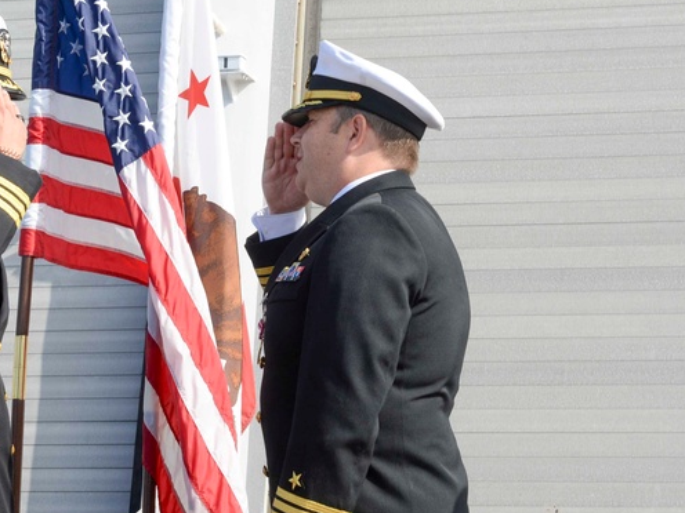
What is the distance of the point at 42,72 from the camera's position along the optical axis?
359 cm

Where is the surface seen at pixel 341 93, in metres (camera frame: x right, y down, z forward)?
(0.00, -0.32, 2.73)

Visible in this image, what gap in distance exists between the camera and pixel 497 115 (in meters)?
4.74

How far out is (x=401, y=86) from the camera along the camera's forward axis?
2.68 meters

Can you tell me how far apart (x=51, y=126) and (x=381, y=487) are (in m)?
1.56

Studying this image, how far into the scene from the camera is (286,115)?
2868 mm

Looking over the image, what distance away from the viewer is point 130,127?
11.2 ft

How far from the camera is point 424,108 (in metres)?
2.72

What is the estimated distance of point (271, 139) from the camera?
3.22 meters

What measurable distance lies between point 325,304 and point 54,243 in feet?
4.35

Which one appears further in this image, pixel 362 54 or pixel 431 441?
pixel 362 54

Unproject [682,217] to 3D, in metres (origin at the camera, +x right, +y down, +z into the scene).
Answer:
(1.07, -0.12, 4.52)

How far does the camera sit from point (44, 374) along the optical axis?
16.1ft

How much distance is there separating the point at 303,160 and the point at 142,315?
7.40ft

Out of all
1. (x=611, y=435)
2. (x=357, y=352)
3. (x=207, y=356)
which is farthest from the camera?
(x=611, y=435)

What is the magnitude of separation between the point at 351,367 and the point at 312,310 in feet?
0.49

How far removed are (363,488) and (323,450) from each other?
0.15m

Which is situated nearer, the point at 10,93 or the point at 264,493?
the point at 10,93

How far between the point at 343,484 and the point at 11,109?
0.95m

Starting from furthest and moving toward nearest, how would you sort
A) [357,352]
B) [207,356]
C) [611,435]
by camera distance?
1. [611,435]
2. [207,356]
3. [357,352]

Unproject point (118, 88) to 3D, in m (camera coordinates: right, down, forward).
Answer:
(-0.56, -0.42, 3.47)

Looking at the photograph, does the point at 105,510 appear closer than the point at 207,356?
No

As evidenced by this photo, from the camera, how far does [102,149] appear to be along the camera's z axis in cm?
362
